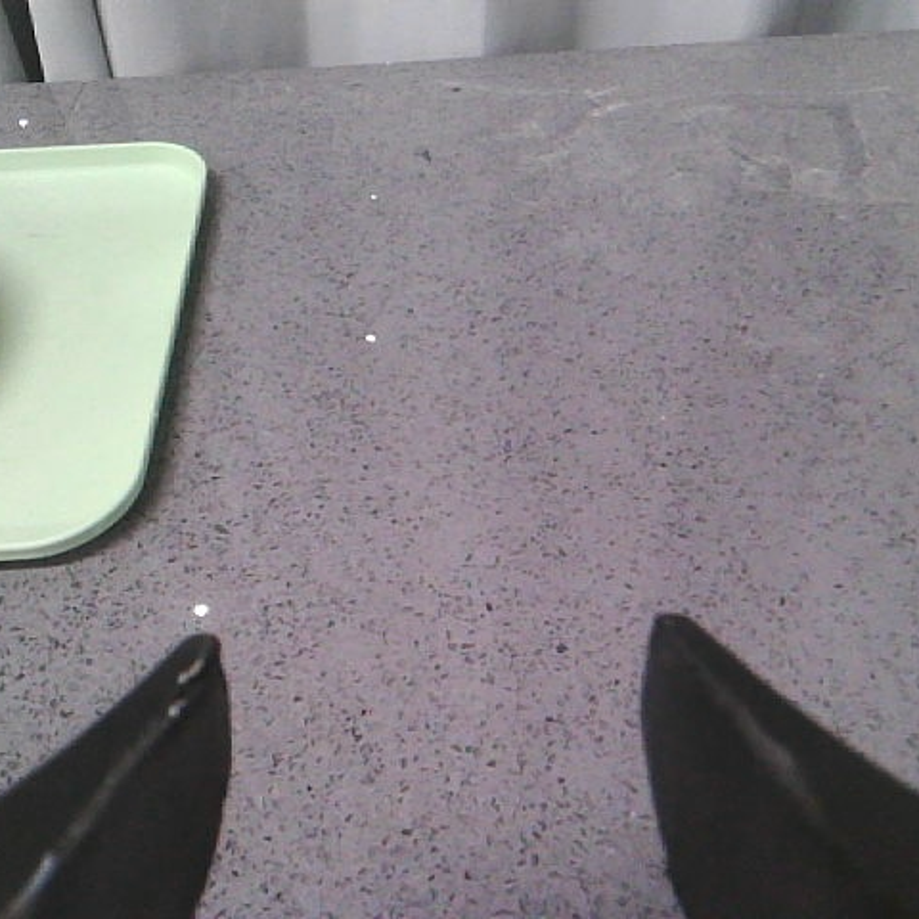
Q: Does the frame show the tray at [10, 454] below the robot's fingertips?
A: no
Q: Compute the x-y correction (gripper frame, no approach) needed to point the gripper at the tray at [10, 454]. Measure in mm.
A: left: 162 millimeters, down: 61 millimeters
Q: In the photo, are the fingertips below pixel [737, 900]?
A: no
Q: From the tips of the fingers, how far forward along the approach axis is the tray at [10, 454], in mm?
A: 233 millimeters
